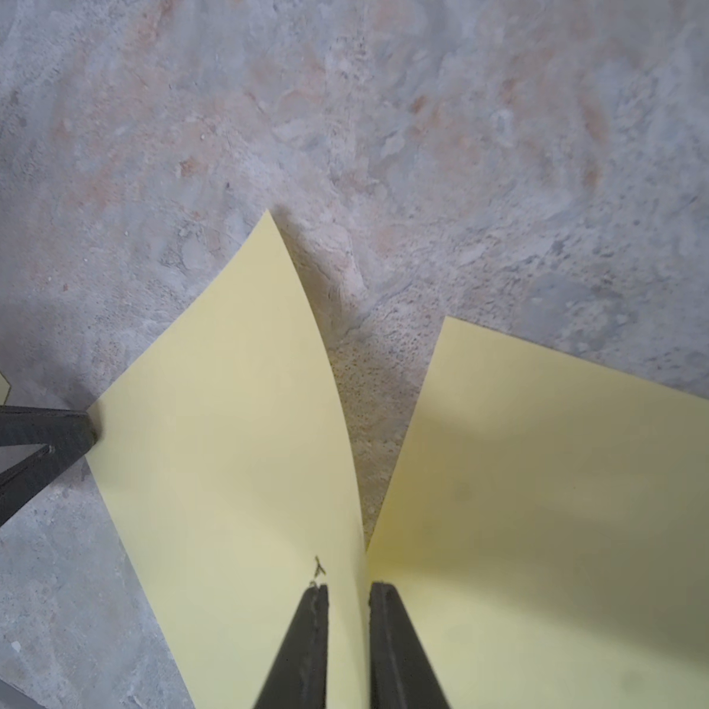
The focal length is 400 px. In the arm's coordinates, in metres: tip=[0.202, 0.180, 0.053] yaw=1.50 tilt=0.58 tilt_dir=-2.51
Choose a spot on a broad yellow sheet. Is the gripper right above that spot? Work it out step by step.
Broad yellow sheet: pixel (627, 545)
Spot straight below the gripper: (401, 530)
Gap right in the image ≈ 0.065 m
Gap up in the image ≈ 0.006 m (as if seen from straight overhead; perspective puts the point's pixel below the landing spot)
Image right, in the arm's axes = (cos(yaw), sin(yaw)) = (cos(1.50), sin(1.50)) = (0.071, 0.997)
Image up, in the arm's axes = (-sin(yaw), cos(yaw)) = (-0.997, 0.071)
Move = gap right * image right + gap up * image up = 0.065 * (0.071, 0.997) + 0.006 * (-0.997, 0.071) = (-0.001, 0.065) m
Goal = tip + move = (0.202, 0.180) + (-0.001, 0.065) = (0.201, 0.245) m
Distance to move = sqrt((-0.001)^2 + 0.065^2) = 0.065 m
Lined up (within 0.02 m)? 0.065 >= 0.02, so no
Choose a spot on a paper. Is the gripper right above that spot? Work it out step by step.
Paper: pixel (221, 459)
Spot straight below the gripper: (401, 530)
Gap right in the image ≈ -0.073 m
Gap up in the image ≈ 0.017 m
Image right, in the arm's axes = (cos(yaw), sin(yaw)) = (cos(1.50), sin(1.50)) = (0.071, 0.997)
Image up, in the arm's axes = (-sin(yaw), cos(yaw)) = (-0.997, 0.071)
Move = gap right * image right + gap up * image up = -0.073 * (0.071, 0.997) + 0.017 * (-0.997, 0.071) = (-0.022, -0.072) m
Goal = tip + move = (0.202, 0.180) + (-0.022, -0.072) = (0.180, 0.108) m
Distance to move = sqrt((-0.022)^2 + (-0.072)^2) = 0.075 m
Lined up (within 0.02 m)? 0.075 >= 0.02, so no
